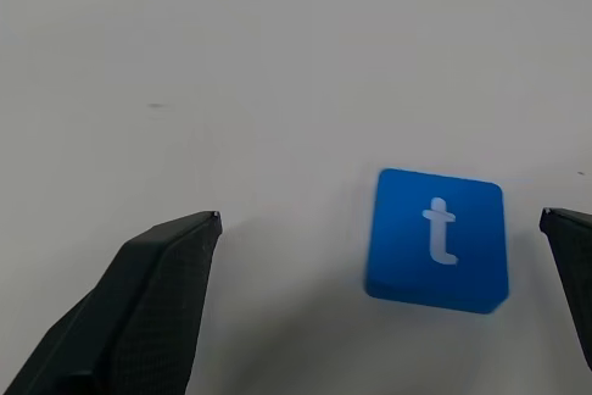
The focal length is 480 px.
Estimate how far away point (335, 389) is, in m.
0.095
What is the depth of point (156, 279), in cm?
7.0
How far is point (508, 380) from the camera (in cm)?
9.7
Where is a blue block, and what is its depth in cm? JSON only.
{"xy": [437, 254], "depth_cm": 10.5}
